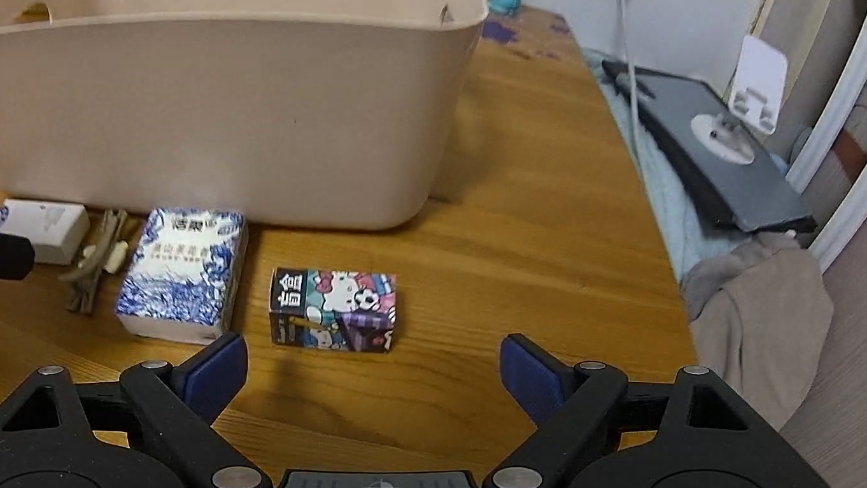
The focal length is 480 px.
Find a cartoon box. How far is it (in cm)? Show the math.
Location: (328, 311)
Opposite edges: (269, 306), (395, 313)
Span in the image = √((395 - 269)² + (313 - 306)²) = 126 px
True span ≈ 5.0 cm
Depth = focal length × true span / span in the image = 480 × 5.0 / 126 = 19.0 cm
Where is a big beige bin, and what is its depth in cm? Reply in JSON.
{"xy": [279, 75], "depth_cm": 16.7}
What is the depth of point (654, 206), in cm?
43.1
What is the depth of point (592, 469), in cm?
5.7
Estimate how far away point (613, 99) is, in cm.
54.8
